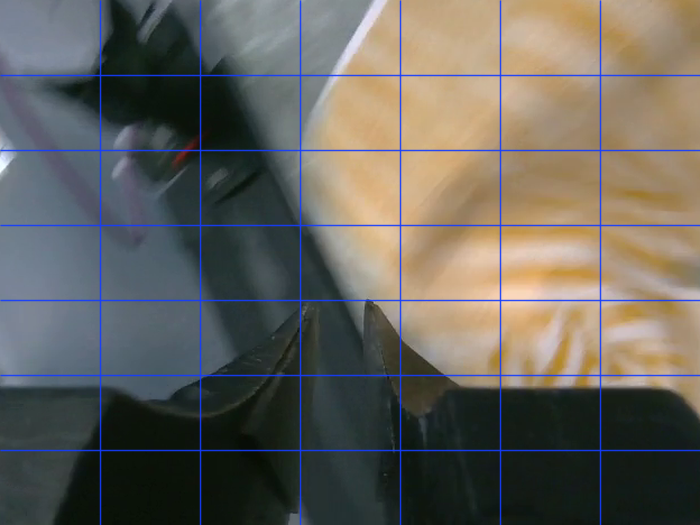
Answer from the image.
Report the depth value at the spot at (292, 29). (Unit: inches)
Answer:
14.5
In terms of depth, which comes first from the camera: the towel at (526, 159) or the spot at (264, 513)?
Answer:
spot at (264, 513)
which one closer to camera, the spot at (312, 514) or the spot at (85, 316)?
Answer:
spot at (312, 514)
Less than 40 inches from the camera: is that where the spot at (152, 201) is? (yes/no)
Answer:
yes
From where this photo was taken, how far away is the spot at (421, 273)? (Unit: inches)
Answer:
12.8
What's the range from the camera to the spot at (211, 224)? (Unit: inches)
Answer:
16.3
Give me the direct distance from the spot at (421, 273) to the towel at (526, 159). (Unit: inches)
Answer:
4.2
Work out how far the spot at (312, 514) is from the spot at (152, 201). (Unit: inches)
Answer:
13.1
